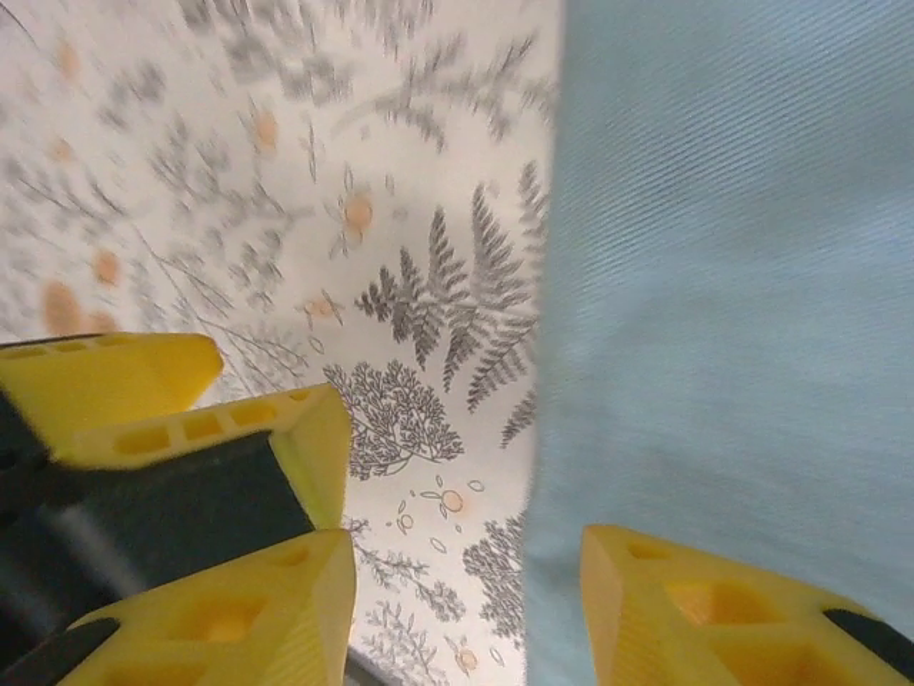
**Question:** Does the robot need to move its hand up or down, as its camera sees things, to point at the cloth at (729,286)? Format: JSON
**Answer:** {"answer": "up"}

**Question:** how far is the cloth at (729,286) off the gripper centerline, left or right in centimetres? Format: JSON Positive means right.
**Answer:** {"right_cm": 8.1}

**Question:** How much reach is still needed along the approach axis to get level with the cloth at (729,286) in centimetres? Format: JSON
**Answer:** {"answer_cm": 8.9}

